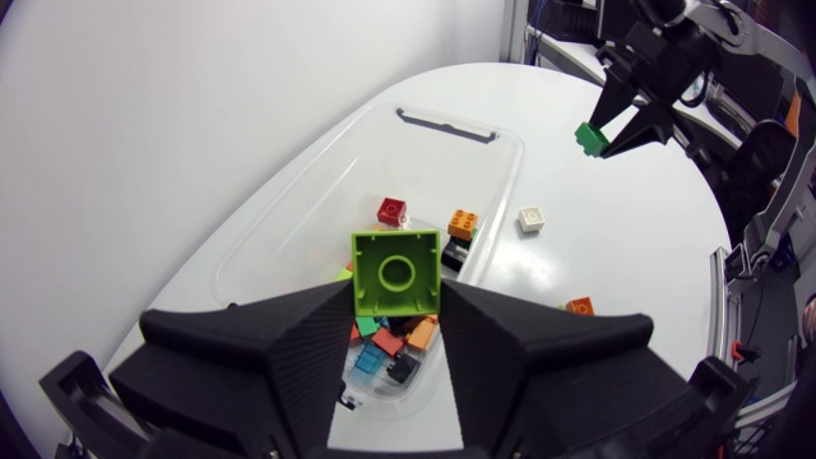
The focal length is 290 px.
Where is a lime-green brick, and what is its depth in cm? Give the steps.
Pixel: (397, 270)
Opposite edges: (394, 231), (397, 315)
Size in the image = sqrt((397 - 394)^2 + (315 - 231)^2) = 84 px
Real size ≈ 3.2 cm
Distance from the camera = focal length * real size / size in the image = 290 * 3.2 / 84 = 11.0 cm
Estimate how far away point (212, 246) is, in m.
0.434
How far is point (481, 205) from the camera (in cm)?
38.8
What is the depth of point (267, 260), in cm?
24.6
